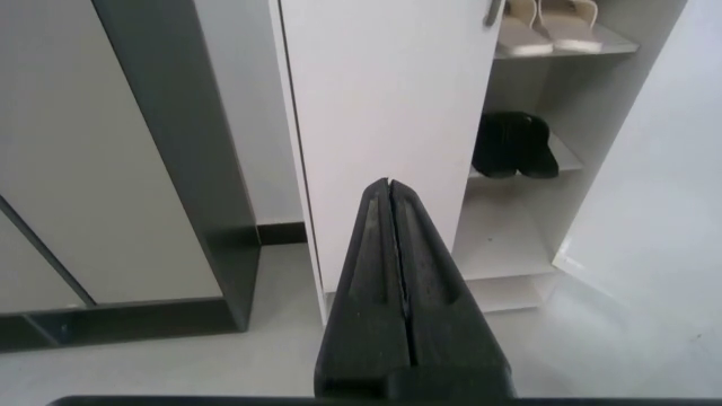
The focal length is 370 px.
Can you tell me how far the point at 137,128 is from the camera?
1.631ft

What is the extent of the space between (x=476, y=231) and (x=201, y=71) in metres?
0.66

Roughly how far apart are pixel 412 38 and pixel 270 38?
1.176 feet

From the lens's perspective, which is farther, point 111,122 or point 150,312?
point 150,312

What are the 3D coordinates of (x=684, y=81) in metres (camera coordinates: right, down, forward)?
(0.468, -0.180, 0.530)

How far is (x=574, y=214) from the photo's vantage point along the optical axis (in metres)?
0.71

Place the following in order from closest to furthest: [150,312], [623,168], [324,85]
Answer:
[324,85]
[623,168]
[150,312]

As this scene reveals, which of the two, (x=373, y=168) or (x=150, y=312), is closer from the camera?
(x=373, y=168)

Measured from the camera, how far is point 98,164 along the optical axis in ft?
1.73

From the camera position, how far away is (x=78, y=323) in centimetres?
82.2

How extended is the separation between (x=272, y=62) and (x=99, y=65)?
334 mm

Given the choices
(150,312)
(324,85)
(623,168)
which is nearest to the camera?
(324,85)

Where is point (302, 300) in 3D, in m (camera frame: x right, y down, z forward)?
(-0.136, 0.225, 0.888)

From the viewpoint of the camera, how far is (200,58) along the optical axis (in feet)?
2.19

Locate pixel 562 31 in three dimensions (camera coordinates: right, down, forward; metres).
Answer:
(0.301, -0.261, 0.546)

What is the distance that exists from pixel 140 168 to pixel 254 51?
1.056 ft

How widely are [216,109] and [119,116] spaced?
260mm

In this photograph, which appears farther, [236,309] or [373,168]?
[236,309]

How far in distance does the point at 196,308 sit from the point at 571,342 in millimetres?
830

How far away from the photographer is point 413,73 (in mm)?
480

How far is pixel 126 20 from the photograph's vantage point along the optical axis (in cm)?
44.2

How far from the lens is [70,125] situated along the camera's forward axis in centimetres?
48.7

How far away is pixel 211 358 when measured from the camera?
2.603 ft
